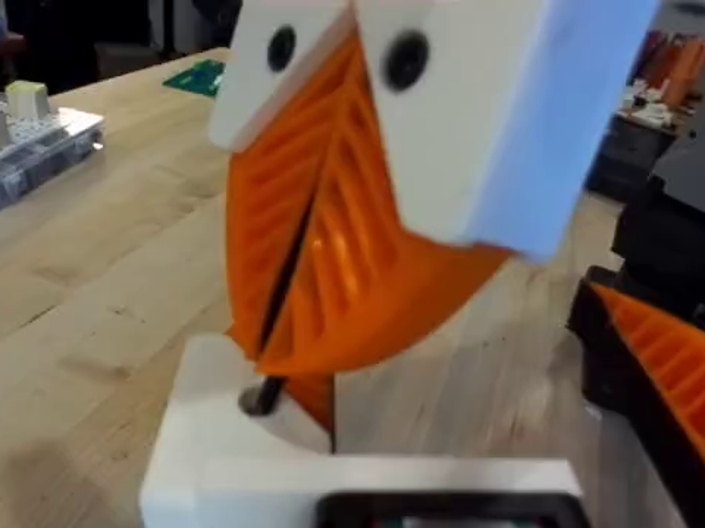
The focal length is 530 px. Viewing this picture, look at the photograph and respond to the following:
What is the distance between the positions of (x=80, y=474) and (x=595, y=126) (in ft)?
0.99

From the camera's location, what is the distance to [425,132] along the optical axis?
104mm

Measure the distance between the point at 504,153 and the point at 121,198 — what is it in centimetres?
50.1

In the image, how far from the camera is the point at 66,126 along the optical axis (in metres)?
0.56

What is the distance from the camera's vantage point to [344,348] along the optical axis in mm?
124

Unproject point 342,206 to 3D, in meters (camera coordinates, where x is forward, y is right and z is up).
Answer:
(0.132, -0.002, 0.014)

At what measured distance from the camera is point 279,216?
150mm

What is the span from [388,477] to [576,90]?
0.08 metres

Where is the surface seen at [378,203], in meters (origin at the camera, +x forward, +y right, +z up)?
(0.121, 0.006, 0.014)

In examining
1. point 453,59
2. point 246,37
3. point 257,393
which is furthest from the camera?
point 246,37

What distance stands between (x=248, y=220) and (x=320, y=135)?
35 mm

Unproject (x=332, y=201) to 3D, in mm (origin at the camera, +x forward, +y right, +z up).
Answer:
(132, -5, 15)

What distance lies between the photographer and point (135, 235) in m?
0.48

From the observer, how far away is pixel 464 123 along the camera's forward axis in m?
0.10

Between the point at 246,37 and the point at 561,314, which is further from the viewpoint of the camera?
the point at 561,314

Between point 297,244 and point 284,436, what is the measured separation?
5.3 centimetres

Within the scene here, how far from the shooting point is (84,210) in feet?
1.63

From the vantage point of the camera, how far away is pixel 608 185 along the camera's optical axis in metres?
0.76

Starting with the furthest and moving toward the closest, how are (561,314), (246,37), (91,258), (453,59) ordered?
(561,314) > (91,258) > (246,37) > (453,59)

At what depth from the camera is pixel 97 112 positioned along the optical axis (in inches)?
27.11

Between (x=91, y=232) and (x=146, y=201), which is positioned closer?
(x=91, y=232)

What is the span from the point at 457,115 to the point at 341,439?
279 millimetres

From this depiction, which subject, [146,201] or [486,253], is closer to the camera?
[486,253]
